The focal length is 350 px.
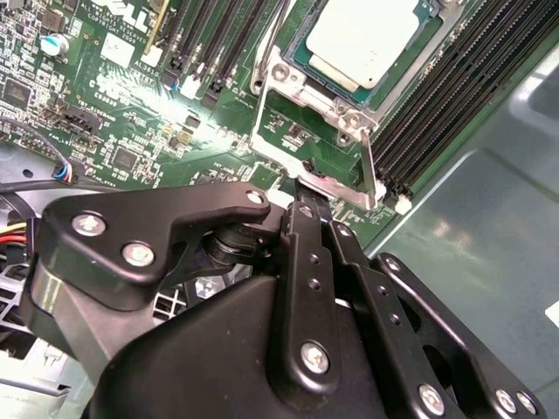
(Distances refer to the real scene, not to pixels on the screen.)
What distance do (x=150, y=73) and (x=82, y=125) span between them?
0.045 meters

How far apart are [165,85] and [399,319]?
0.154 meters

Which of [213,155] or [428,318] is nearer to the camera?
[428,318]

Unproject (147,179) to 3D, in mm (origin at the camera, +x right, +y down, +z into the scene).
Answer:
(-77, -17, 202)

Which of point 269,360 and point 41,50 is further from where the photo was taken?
point 41,50

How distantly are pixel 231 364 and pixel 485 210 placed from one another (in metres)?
0.160

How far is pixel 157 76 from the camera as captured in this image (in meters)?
0.172

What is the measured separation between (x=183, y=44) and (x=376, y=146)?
114 millimetres

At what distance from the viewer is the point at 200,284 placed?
0.264 meters

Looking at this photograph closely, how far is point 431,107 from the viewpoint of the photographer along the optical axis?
18.8 cm

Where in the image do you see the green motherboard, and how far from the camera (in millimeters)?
(132,105), 179 millimeters

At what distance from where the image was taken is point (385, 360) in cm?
7.3

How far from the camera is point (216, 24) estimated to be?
0.159m

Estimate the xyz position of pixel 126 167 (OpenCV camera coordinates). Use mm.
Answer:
(-87, -23, 197)

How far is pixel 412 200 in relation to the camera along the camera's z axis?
0.219 metres

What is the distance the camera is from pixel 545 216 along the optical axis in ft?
0.476

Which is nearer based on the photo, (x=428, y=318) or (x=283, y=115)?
(x=428, y=318)

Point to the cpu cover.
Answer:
[332, 185]

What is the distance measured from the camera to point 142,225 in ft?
0.257
